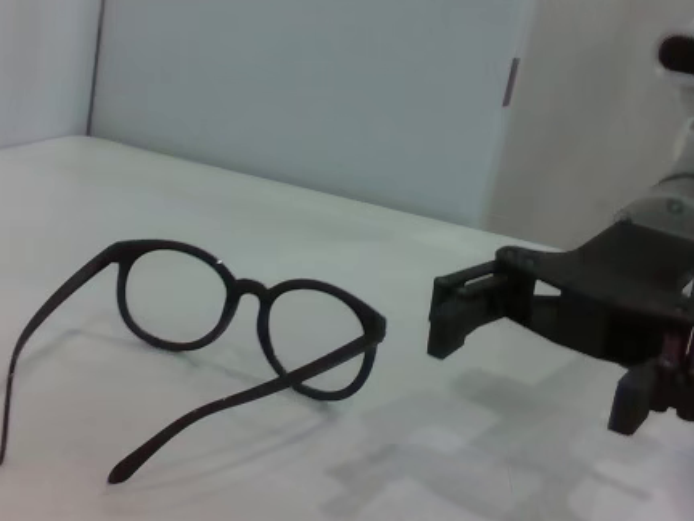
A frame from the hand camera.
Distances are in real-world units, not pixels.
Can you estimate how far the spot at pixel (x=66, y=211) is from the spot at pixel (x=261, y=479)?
36.4 cm
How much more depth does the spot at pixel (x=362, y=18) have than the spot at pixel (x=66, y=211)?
16.8 cm
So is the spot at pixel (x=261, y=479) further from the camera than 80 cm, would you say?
nope
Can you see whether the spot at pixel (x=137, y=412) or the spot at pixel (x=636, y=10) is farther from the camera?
the spot at pixel (x=636, y=10)
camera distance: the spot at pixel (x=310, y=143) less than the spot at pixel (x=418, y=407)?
nope
